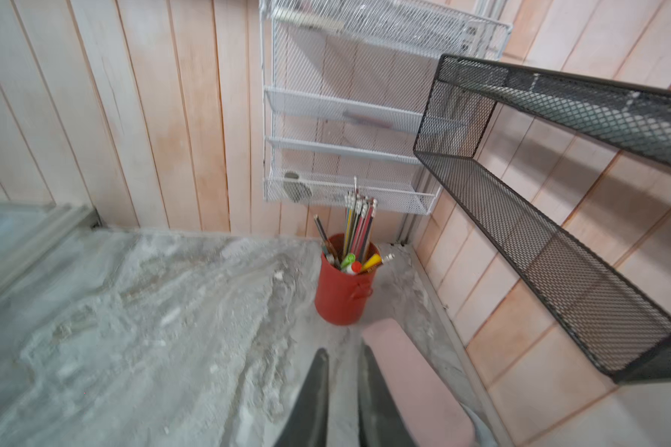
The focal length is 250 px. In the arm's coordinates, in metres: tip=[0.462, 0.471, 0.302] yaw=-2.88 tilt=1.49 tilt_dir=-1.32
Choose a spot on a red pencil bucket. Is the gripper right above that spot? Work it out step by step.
Red pencil bucket: pixel (344, 291)
Where the gripper would land: below the picture
Offset right in the picture ≈ 0.028 m
Offset up in the picture ≈ 0.220 m
Picture right, in the arm's axes = (cos(yaw), sin(yaw)) = (cos(-2.88), sin(-2.88)) = (-0.966, -0.259)
Picture up, in the arm's axes = (-sin(yaw), cos(yaw)) = (0.259, -0.966)
Move = offset right · picture right + offset up · picture up = 0.028 · (-0.966, -0.259) + 0.220 · (0.259, -0.966) = (0.030, -0.220) m
New position = tip + move = (0.462, 0.471) + (0.030, -0.220) = (0.492, 0.251) m
Length of the move = √(0.030² + (-0.220)²) = 0.222 m
Lined up (within 0.02 m)? 0.222 ≥ 0.02, so no
